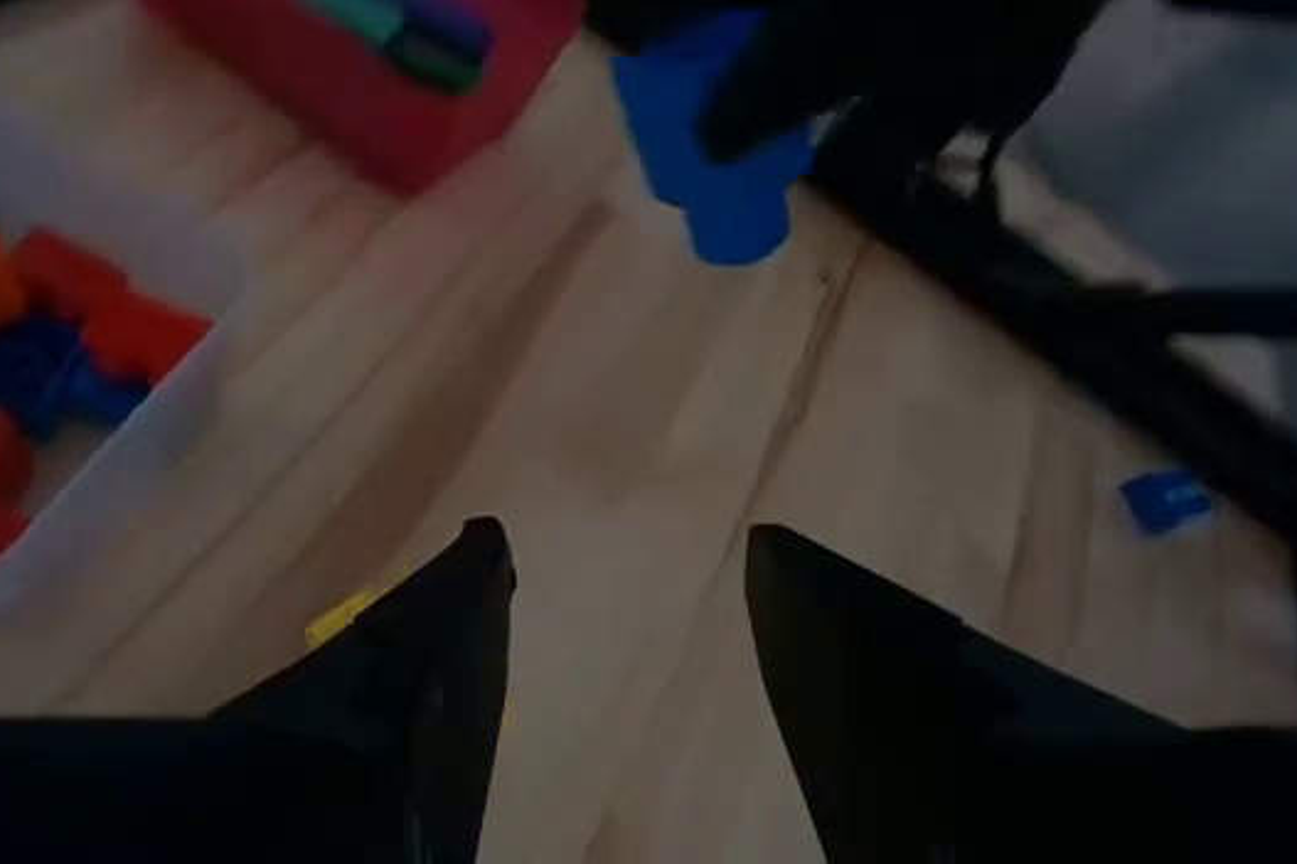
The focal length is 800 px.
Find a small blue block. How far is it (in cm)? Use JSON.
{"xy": [1165, 496], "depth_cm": 44.3}
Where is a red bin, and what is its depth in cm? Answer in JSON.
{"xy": [404, 129], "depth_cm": 33.8}
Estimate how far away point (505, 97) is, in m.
0.371
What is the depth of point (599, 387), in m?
0.357
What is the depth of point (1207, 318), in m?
0.434
